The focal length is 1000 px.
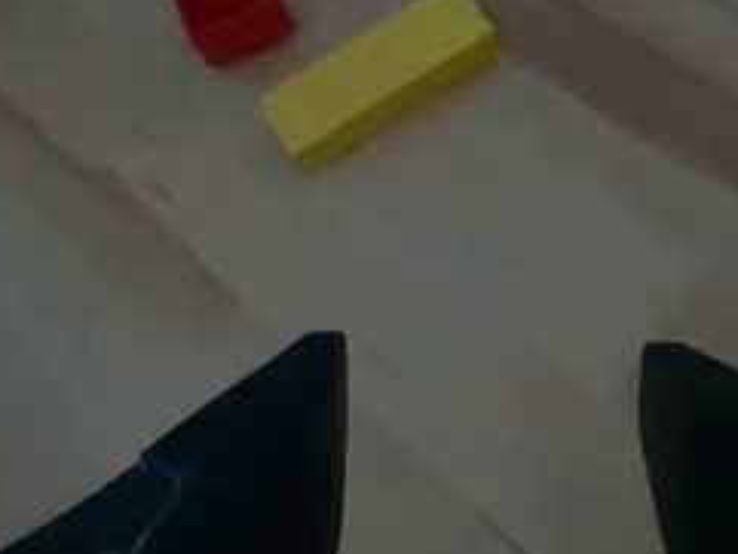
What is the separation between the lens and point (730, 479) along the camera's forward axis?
3.28 inches

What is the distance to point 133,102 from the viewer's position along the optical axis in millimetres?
338

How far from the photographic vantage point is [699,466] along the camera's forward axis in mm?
89

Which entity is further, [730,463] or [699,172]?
[699,172]

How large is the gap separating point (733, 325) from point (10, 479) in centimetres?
21.6

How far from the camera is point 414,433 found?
0.924ft

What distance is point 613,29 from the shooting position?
0.30m

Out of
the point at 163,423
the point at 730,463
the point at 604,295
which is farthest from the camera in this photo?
the point at 163,423

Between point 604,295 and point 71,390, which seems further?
point 71,390

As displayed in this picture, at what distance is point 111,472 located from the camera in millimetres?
302

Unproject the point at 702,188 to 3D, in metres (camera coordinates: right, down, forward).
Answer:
(0.095, -0.025, 0.279)

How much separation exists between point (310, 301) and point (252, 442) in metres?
0.22

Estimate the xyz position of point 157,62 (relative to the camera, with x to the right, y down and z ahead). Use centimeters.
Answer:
(-7.2, -7.4, 34.0)

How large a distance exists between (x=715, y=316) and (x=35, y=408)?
204 mm

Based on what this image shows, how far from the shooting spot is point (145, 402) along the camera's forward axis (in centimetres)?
30.6

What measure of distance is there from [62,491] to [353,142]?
0.14 metres

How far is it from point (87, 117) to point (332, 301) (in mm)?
113

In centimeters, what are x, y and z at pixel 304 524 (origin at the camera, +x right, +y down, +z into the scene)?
(-0.5, 2.1, 8.6)

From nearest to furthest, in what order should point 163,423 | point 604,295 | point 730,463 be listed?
point 730,463
point 604,295
point 163,423

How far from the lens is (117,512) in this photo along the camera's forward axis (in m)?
0.07

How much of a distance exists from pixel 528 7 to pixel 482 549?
0.16 meters

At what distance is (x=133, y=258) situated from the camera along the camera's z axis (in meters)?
0.32

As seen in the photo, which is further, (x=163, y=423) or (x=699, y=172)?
(x=163, y=423)
